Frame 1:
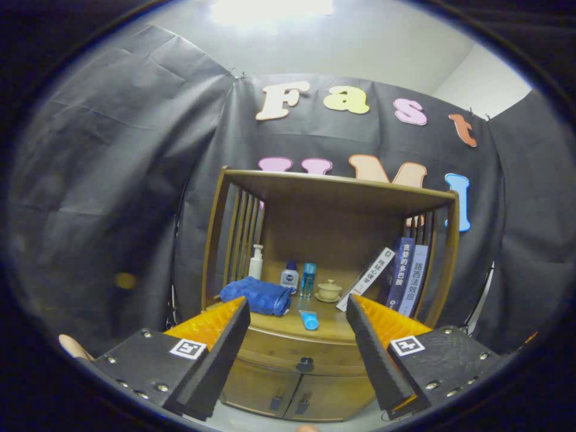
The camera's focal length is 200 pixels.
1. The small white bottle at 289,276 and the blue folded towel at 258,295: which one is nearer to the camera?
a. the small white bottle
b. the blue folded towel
b. the blue folded towel
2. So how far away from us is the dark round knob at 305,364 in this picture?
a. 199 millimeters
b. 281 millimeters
b. 281 millimeters
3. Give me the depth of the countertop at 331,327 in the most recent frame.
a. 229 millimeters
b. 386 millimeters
b. 386 millimeters
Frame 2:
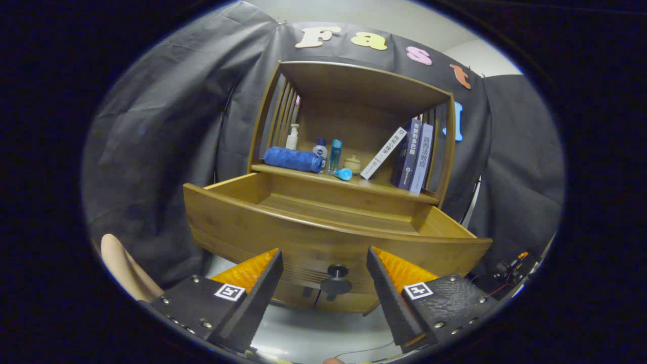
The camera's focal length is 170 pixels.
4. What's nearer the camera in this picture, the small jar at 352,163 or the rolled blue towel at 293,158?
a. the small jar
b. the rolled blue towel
b. the rolled blue towel
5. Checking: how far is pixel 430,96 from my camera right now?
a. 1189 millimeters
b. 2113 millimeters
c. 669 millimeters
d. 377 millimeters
d. 377 millimeters
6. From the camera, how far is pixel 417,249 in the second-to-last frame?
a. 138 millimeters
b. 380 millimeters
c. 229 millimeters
b. 380 millimeters
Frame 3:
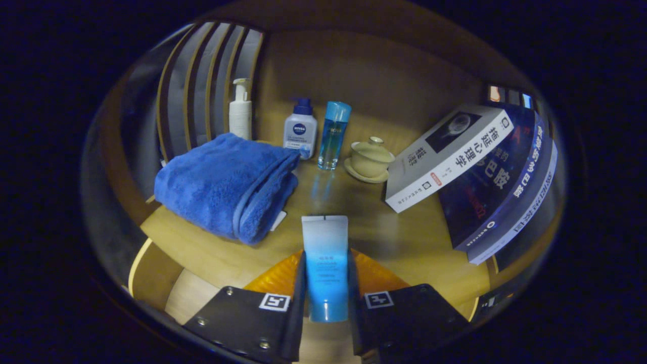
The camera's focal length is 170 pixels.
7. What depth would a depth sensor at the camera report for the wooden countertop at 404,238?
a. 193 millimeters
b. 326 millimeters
a. 193 millimeters
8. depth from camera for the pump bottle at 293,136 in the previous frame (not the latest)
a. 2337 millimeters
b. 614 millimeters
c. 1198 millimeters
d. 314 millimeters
b. 614 millimeters
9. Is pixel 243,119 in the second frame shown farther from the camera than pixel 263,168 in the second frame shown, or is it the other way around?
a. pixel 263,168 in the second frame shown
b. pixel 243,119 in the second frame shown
b. pixel 243,119 in the second frame shown
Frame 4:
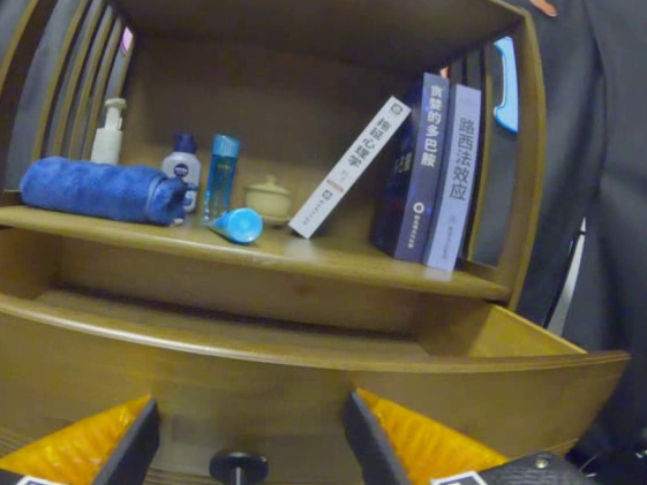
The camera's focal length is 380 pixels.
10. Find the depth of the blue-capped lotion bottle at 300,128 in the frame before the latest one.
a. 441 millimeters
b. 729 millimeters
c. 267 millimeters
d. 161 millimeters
c. 267 millimeters
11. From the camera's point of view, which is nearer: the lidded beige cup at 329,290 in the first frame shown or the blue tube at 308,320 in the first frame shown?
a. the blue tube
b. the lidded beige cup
a. the blue tube
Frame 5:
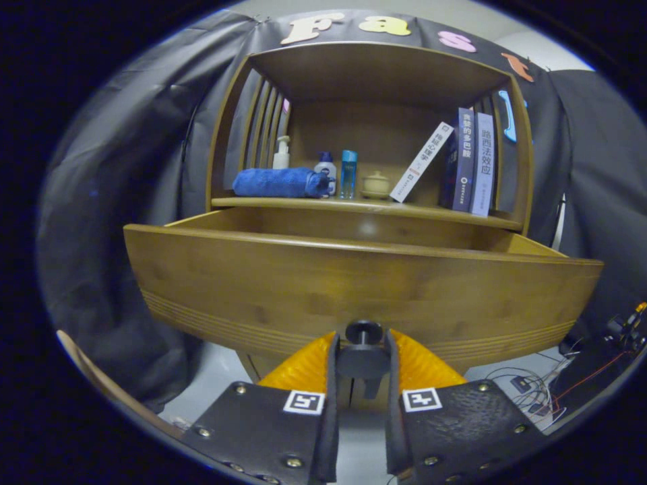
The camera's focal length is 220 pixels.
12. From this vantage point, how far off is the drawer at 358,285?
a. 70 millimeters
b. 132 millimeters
b. 132 millimeters
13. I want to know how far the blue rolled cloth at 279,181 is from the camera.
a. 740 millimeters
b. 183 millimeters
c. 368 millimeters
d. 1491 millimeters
c. 368 millimeters
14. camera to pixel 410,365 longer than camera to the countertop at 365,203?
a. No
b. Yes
a. No
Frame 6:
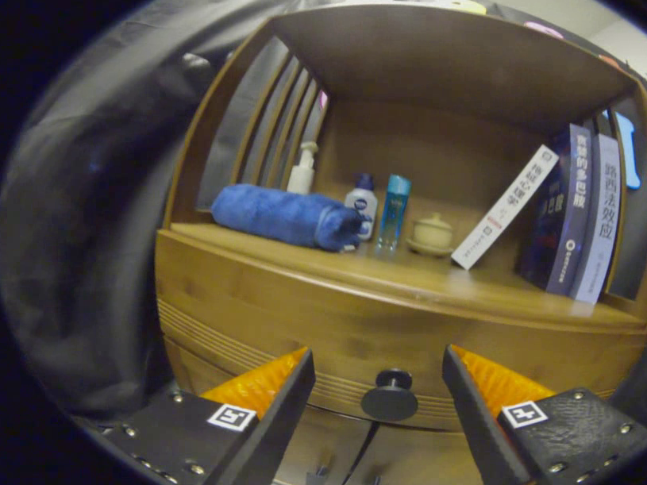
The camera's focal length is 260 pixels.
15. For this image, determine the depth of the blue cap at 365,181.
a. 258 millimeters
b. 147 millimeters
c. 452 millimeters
c. 452 millimeters
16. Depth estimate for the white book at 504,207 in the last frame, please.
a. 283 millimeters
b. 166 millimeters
a. 283 millimeters
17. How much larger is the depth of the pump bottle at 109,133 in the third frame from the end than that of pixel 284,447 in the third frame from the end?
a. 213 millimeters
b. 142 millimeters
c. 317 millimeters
c. 317 millimeters
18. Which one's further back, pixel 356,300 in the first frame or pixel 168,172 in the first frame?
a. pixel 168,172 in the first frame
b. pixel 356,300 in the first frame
a. pixel 168,172 in the first frame
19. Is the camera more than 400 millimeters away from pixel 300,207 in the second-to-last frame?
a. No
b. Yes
a. No
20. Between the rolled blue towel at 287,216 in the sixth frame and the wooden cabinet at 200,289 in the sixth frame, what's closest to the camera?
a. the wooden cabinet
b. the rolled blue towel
a. the wooden cabinet
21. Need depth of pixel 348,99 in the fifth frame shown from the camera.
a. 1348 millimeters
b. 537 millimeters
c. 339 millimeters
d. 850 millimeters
b. 537 millimeters
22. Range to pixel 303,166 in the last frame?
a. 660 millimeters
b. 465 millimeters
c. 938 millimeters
b. 465 millimeters
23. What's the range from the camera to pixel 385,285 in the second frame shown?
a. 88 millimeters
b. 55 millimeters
a. 88 millimeters
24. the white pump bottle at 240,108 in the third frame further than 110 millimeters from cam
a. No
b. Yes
b. Yes
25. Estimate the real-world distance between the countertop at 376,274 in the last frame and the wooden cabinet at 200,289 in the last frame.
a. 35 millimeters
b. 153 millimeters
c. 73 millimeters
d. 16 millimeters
b. 153 millimeters
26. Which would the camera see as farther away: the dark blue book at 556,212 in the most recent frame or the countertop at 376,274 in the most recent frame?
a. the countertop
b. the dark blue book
b. the dark blue book
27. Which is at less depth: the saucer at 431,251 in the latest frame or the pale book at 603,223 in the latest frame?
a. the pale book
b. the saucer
a. the pale book
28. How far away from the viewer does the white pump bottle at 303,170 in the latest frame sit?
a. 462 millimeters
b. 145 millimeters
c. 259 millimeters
a. 462 millimeters
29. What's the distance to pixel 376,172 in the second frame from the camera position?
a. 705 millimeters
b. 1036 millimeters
a. 705 millimeters
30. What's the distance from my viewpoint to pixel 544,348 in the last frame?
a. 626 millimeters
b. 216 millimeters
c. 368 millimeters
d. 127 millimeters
d. 127 millimeters
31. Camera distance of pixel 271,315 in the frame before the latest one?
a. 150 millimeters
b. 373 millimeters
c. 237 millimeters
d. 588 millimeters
a. 150 millimeters
